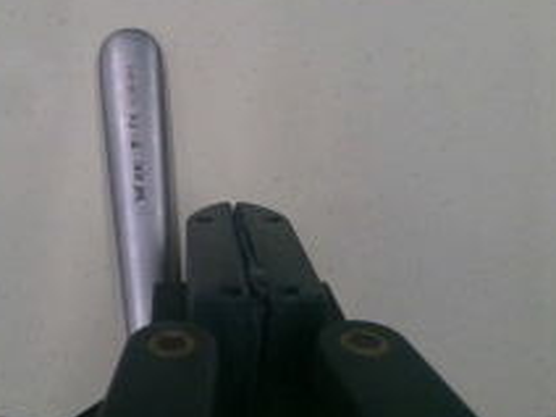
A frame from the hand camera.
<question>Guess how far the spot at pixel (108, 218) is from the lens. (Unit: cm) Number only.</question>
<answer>11.7</answer>
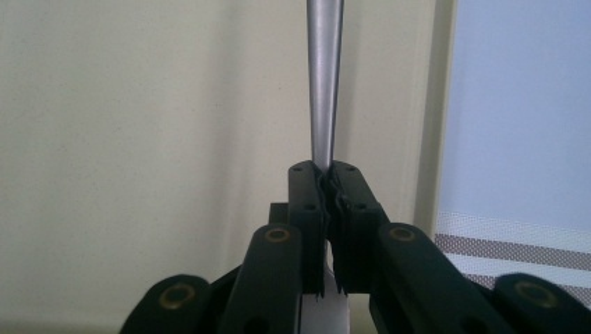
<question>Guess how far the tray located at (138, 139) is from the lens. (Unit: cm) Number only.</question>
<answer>16.8</answer>
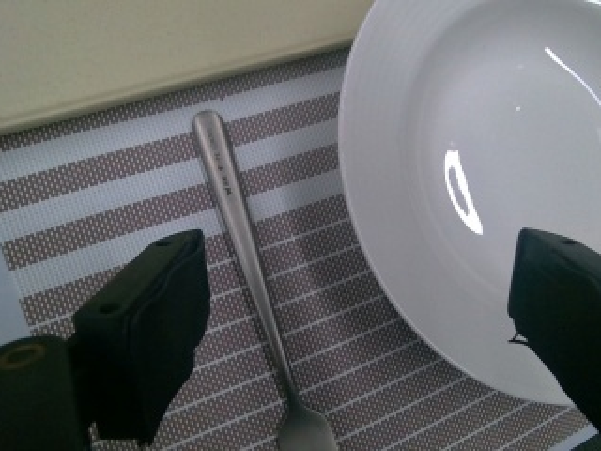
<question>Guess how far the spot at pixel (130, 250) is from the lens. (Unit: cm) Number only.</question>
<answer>16.8</answer>
